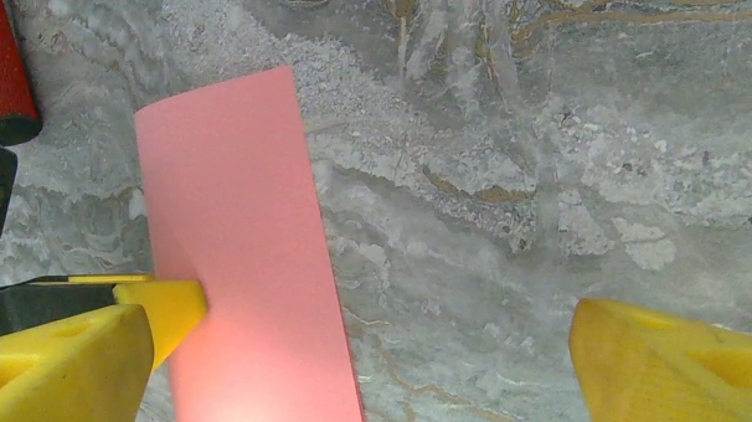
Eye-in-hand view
Query: Should the gripper go up or down in the onboard camera view so it's aimed squarely at the paper at (262,371)?
A) up B) down
Result: B) down
Query: how far sideways is the red cylinder at (5,117) from the tool tip
A) 0.247 meters right B) 0.247 meters left
Result: B) 0.247 meters left
Query: if the hand moves 0.2 meters straight ahead, does it still fall short of the red cylinder at (5,117)
A) No B) Yes
Result: B) Yes
Query: how far forward must the claw go to be level with the paper at (262,371)
A) 0.171 meters B) 0.082 meters C) 0.745 meters D) 0.357 meters
Result: B) 0.082 meters
Query: Give the horizontal offset in the image from the fingertips to the paper at (262,371).
A) 0.043 meters right B) 0.043 meters left
Result: B) 0.043 meters left
